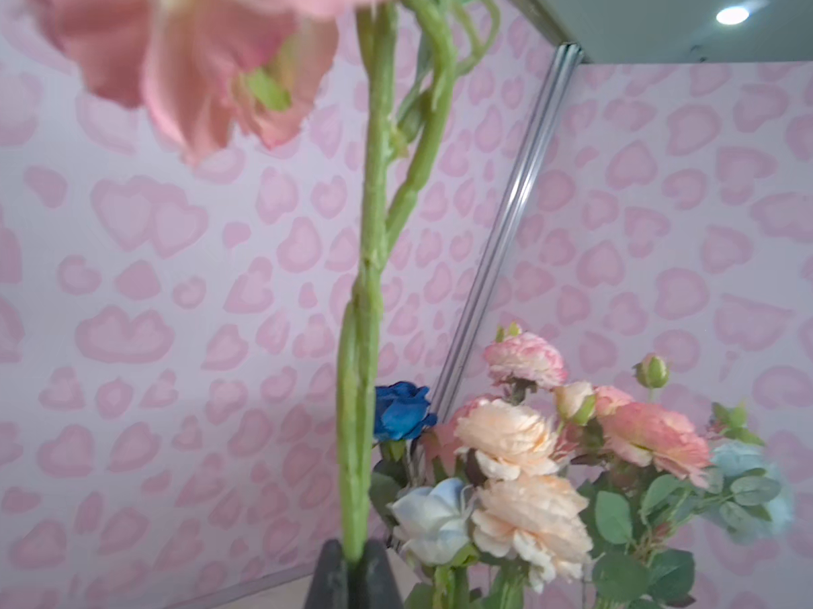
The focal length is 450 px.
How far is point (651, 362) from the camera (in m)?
0.44
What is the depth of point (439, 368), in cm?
88.6
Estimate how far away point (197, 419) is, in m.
0.60
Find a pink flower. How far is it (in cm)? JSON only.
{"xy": [646, 432], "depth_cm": 35.5}
